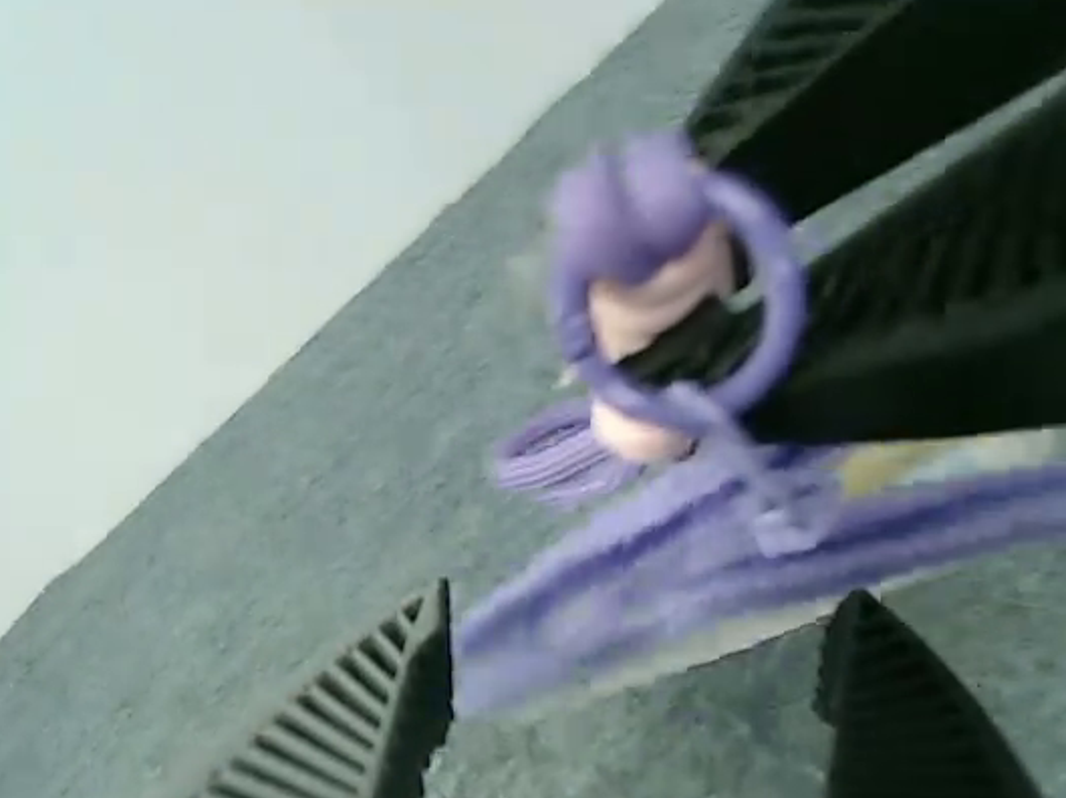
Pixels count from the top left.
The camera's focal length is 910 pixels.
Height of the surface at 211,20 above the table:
0.16 metres
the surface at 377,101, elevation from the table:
0.08 metres
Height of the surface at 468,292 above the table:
0.00 metres
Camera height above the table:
0.29 metres
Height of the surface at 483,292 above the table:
0.00 metres
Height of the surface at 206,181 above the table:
0.11 metres
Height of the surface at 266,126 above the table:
0.11 metres
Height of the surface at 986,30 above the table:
0.22 metres
